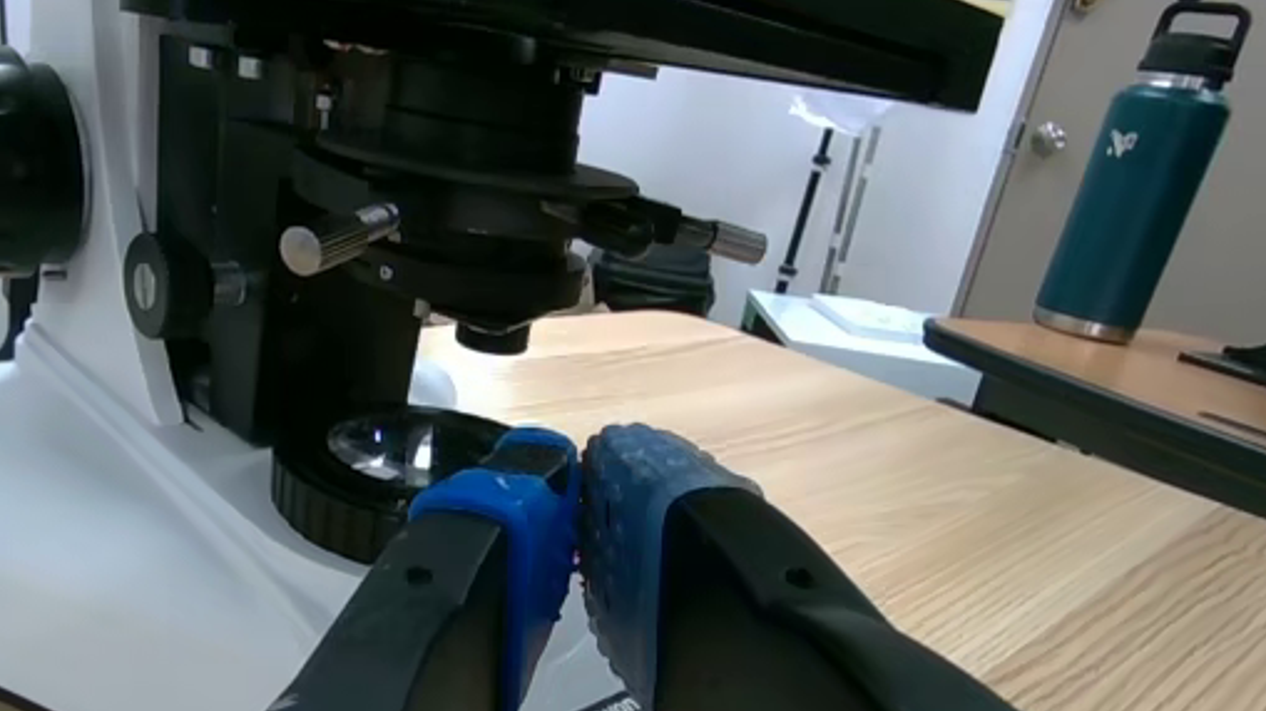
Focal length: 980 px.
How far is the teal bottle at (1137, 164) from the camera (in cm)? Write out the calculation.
Physical size: about 9.5 cm
Edge pixels: (1096, 148), (1198, 189)
Size in the image = sqrt((1198 - 1096)^2 + (189 - 148)^2) = 110 px
Depth = focal length * physical size / size in the image = 980 * 9.5 / 110 = 84.6 cm
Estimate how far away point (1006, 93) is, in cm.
264.8
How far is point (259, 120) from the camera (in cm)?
19.9
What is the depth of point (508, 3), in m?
0.104
